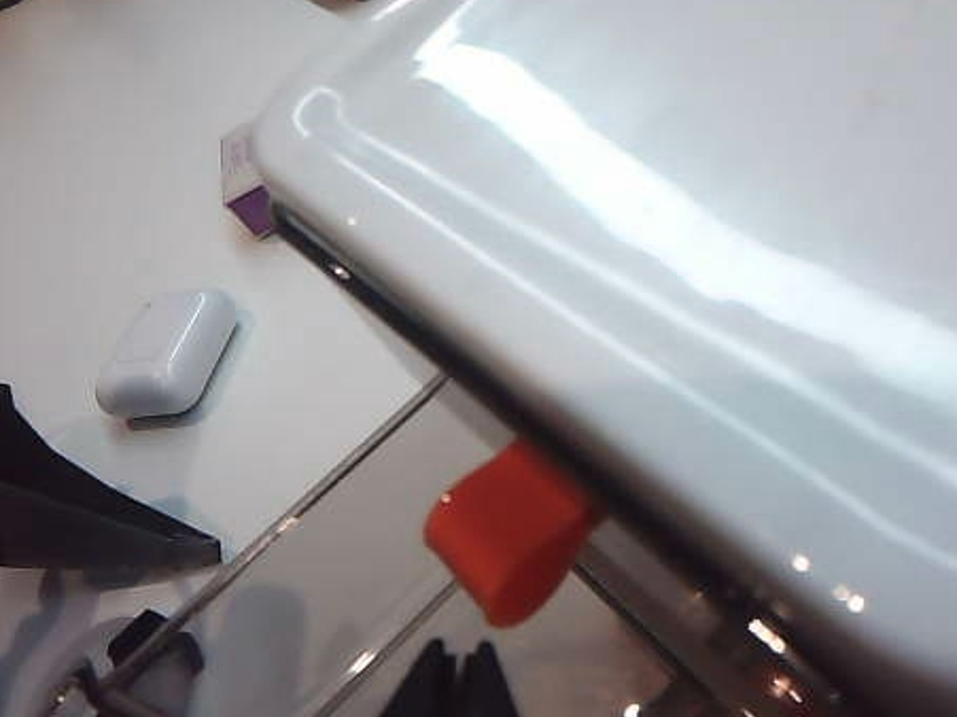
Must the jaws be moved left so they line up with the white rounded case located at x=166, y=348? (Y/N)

Y

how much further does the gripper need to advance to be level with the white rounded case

234 millimetres

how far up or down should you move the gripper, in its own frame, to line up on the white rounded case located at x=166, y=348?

120 millimetres down

